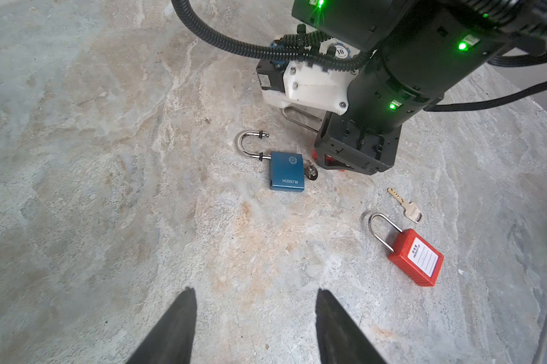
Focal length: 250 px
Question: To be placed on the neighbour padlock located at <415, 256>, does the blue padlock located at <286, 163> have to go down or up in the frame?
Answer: Down.

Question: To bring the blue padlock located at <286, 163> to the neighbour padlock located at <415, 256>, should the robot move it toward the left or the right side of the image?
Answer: Right.

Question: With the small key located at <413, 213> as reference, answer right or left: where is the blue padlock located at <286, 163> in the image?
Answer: Left.

